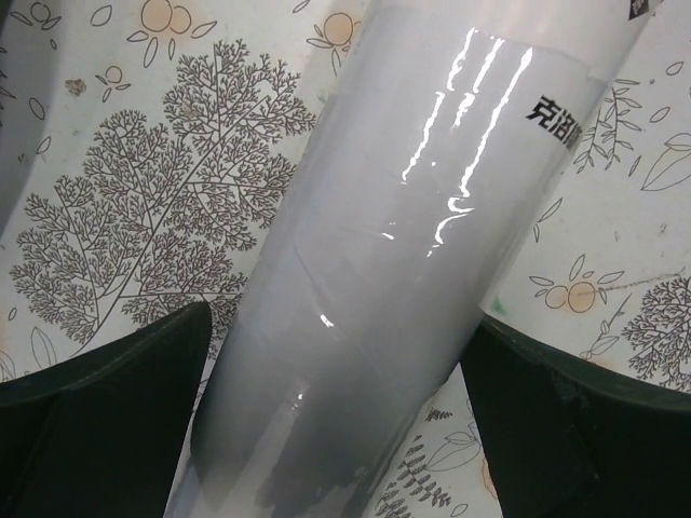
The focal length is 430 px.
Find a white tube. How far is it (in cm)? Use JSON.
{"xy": [455, 116], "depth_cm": 8.7}
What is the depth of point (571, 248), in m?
0.16
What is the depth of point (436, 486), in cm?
18.6
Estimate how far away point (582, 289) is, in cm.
16.5
